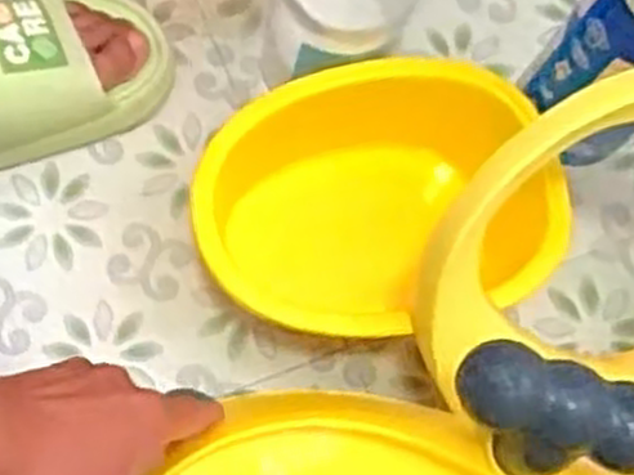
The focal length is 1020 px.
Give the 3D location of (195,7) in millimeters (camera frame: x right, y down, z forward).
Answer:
(-87, -165, 724)

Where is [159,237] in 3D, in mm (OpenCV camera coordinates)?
(-103, 0, 660)

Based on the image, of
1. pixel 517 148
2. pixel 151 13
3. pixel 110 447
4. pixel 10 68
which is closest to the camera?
pixel 110 447

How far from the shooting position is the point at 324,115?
0.64 m

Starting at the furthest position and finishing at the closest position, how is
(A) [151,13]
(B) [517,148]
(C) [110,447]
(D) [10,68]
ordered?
(A) [151,13] > (D) [10,68] > (B) [517,148] > (C) [110,447]

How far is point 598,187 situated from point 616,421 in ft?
1.03

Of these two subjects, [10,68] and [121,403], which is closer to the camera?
[121,403]

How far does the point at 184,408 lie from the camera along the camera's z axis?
0.46 m

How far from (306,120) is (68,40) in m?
0.16

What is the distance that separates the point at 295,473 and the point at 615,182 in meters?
0.35

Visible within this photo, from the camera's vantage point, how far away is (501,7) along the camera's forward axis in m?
0.74

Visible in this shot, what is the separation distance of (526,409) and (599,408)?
0.095 feet

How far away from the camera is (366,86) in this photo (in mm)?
624

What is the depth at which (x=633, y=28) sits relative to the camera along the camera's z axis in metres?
0.54

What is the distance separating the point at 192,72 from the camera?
702mm

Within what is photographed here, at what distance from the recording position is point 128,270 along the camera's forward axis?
2.142 feet

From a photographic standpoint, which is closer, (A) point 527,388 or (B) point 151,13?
(A) point 527,388

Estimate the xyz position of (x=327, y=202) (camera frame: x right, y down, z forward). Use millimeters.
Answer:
(6, -23, 687)

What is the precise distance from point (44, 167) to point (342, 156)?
0.20 meters

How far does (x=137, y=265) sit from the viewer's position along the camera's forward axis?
654 millimetres

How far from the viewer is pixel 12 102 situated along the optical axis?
60.4 centimetres

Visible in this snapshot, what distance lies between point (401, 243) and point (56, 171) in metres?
0.23

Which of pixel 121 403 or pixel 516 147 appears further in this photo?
pixel 516 147
